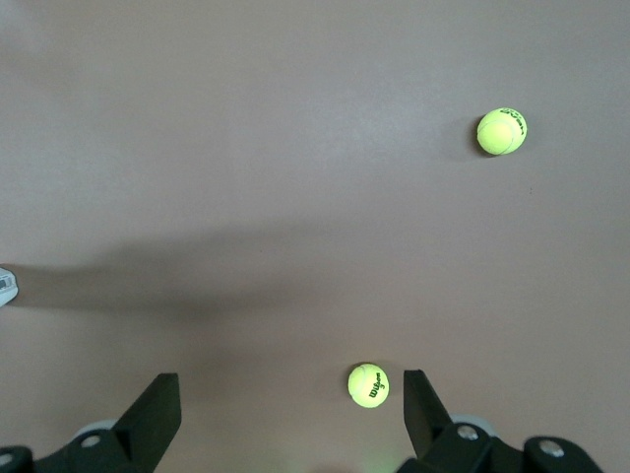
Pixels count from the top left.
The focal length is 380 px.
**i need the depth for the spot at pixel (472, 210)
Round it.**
The depth of the spot at pixel (472, 210) is 0.62 m.

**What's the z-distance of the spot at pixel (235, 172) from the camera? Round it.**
The camera is separated from the spot at pixel (235, 172) by 0.62 m.

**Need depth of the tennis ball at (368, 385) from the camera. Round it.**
The picture puts the tennis ball at (368, 385) at a depth of 0.62 m.

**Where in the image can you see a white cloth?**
There isn't a white cloth in this view.

